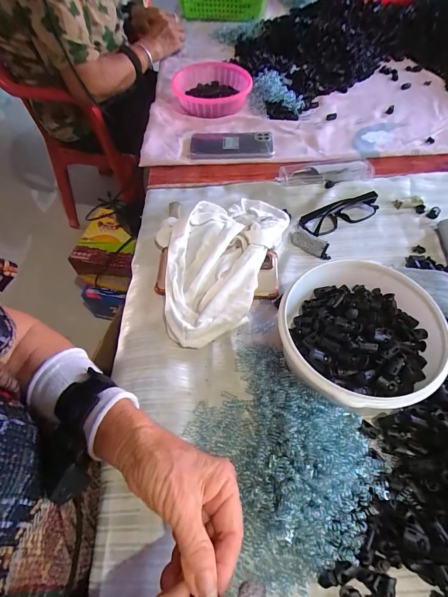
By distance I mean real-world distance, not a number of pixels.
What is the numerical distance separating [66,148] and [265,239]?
2.297 feet

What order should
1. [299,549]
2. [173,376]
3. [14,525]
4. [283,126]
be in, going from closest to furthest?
[14,525], [299,549], [173,376], [283,126]

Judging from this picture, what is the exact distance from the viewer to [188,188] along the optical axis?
60.2 cm

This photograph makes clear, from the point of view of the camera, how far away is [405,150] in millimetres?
620

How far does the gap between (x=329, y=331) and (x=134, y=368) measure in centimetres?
22.9

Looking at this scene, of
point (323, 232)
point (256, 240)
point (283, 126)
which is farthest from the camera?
point (283, 126)

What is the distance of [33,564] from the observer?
26.2 cm

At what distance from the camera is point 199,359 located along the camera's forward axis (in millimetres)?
385

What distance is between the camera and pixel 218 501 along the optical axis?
0.240m

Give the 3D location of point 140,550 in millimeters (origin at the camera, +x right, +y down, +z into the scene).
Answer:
(-73, 220, 277)

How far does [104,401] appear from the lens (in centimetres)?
27.4

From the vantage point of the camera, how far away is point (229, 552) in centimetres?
22.3

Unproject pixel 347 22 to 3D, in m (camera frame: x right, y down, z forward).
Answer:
(0.369, -0.823, 0.944)

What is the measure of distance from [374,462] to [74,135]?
0.922 m

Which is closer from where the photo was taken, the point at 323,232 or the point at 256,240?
the point at 256,240

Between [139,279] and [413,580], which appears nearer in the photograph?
[413,580]

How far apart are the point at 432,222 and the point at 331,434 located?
0.391 m

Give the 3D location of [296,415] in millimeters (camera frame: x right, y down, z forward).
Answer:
(72, 115, 313)

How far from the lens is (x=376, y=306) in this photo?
1.168ft

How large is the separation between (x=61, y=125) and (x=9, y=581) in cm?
89.4

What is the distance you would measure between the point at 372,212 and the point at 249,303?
285 millimetres

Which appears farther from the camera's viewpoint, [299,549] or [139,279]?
[139,279]

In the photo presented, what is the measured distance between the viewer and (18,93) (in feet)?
2.560
